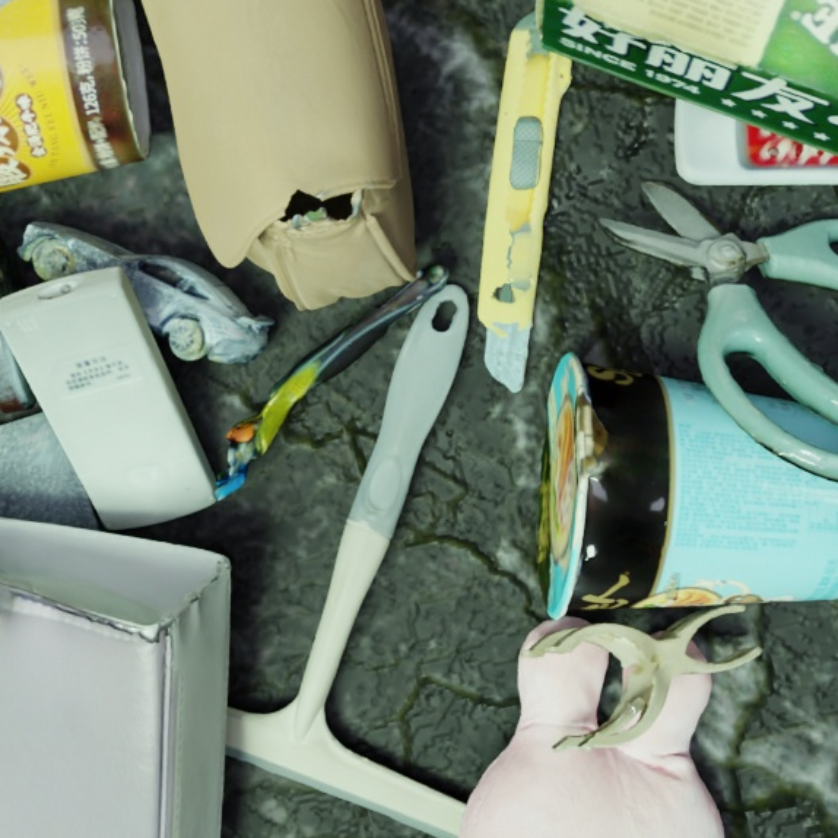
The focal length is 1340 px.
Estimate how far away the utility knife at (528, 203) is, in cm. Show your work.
Opposite edges: (540, 38), (489, 371)
True size across the line of sight ≈ 15.2 cm
Size in pixels = sqrt((540 - 489)^2 + (371 - 38)^2) = 337 px
Depth = focal length * true size / size in pixels = 1340 * 15.2 / 337 = 60.4 cm
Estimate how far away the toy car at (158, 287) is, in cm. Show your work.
Opposite edges: (33, 222), (259, 353)
True size across the line of sight ≈ 11.8 cm
Size in pixels = sqrt((259 - 33)^2 + (353 - 222)^2) = 261 px
Depth = focal length * true size / size in pixels = 1340 * 11.8 / 261 = 60.6 cm
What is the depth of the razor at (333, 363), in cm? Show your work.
Opposite edges: (214, 492), (441, 265)
True size across the line of sight ≈ 14.3 cm
Size in pixels = sqrt((441 - 214)^2 + (492 - 265)^2) = 321 px
Depth = focal length * true size / size in pixels = 1340 * 14.3 / 321 = 59.7 cm
